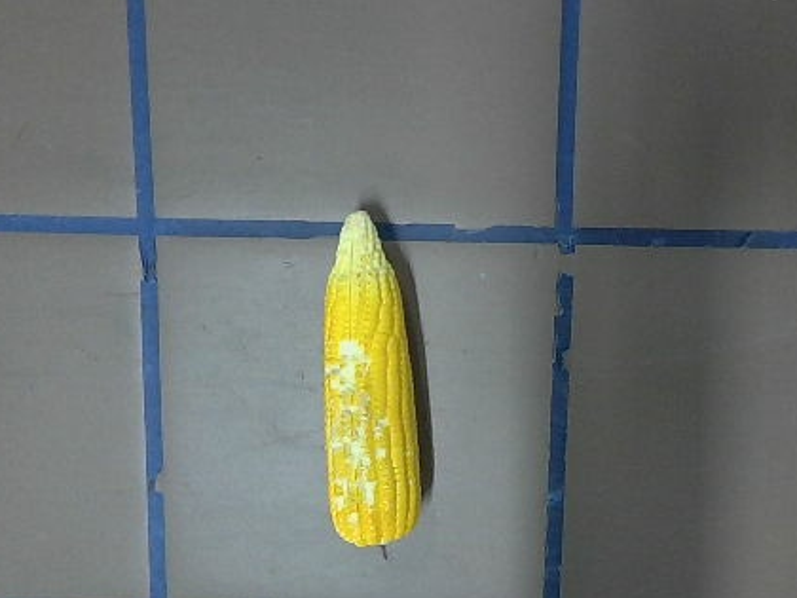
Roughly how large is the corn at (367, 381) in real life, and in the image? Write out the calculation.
Real span ≈ 18.2 cm
Edge pixels: (356, 211), (378, 543)
Apparent span = √((378 − 356)² + (543 − 211)²) = 333 px
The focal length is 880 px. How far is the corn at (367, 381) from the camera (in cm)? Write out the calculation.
Distance from the camera = focal length × real span / apparent span = 880 × 18.2 / 333 = 48.1 cm
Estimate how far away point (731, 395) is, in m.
0.514
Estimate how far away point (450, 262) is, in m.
0.504
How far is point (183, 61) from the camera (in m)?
0.486
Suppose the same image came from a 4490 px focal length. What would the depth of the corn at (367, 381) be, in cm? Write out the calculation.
Distance from the camera = focal length × real span / apparent span = 4490 × 18.2 / 333 = 245.4 cm
